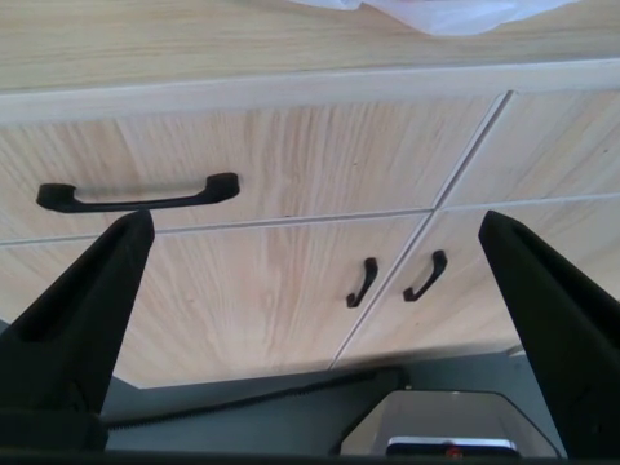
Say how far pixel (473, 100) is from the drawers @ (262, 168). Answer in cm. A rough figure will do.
Approx. 13 cm.
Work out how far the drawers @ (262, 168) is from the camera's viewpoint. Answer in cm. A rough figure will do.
Approx. 28 cm.
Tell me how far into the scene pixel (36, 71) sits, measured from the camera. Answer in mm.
Approx. 200 mm.
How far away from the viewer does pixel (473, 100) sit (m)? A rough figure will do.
Approx. 0.25 m.
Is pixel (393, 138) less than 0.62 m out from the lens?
Yes.
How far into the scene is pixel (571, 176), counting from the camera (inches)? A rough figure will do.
Approx. 13 in.
